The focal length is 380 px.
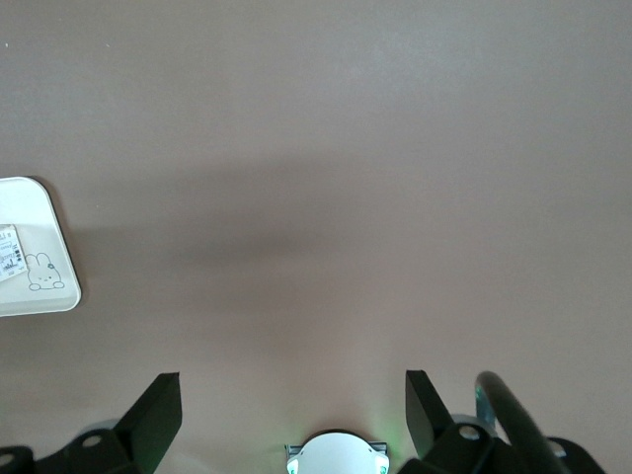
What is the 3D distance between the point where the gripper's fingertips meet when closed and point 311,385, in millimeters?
528

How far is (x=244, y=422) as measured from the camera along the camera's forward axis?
689 mm

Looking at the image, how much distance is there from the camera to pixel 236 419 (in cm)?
68.7

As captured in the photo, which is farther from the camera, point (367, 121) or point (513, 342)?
point (513, 342)

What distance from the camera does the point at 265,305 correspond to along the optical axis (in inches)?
23.93

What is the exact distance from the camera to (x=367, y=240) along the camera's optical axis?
56.5cm

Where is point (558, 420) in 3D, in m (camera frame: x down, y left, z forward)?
(0.316, -0.418, 0.659)

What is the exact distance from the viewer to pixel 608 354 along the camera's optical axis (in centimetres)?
61.1

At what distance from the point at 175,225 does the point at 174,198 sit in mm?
41

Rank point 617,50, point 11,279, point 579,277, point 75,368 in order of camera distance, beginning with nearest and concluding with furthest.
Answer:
1. point 617,50
2. point 579,277
3. point 11,279
4. point 75,368

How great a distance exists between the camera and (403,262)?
0.574 meters

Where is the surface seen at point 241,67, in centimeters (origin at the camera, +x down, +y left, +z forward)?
(-22.3, 10.0, 49.6)

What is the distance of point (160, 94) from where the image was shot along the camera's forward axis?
1.674ft

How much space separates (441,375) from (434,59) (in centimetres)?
48.7

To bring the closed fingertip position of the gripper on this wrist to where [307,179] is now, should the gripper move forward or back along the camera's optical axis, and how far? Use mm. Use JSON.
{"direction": "forward", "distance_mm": 376}

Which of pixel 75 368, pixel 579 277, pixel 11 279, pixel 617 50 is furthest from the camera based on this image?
pixel 75 368

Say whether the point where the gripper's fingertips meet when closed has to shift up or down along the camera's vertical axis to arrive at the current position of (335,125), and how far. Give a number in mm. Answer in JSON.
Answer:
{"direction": "up", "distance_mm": 211}

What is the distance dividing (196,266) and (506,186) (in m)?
0.470

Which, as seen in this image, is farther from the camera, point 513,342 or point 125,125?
point 513,342

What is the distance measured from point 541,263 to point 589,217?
8.9 centimetres

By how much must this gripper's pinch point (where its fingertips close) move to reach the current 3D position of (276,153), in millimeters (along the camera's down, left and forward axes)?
(-177, 48, 366)

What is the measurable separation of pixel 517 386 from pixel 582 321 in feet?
0.491

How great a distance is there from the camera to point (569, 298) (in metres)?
0.582

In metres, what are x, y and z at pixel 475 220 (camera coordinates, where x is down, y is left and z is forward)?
(-0.026, -0.226, 0.549)

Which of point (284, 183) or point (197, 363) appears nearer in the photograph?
point (284, 183)

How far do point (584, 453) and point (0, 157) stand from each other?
28.10 inches

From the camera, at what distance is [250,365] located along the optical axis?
64.7 cm
